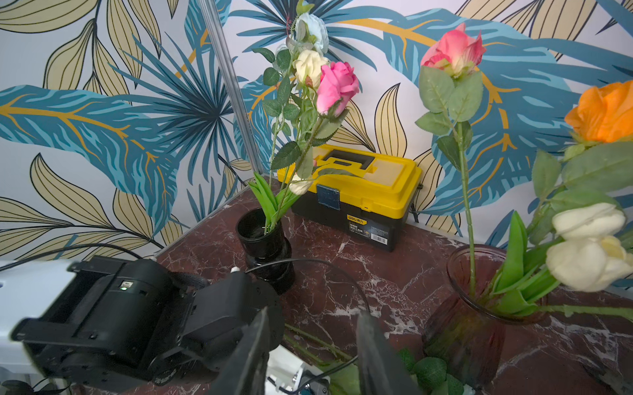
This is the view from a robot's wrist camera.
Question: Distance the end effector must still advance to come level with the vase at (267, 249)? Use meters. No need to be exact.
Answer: 0.29

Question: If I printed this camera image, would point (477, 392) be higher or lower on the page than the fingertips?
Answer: lower

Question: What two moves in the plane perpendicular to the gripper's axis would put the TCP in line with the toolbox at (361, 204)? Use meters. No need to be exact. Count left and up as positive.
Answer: [-0.11, -0.16]

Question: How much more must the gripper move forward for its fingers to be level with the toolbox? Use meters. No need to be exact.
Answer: 0.39

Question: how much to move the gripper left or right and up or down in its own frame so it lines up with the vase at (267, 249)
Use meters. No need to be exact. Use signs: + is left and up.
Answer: [0.09, -0.20]

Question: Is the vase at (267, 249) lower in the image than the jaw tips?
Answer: no

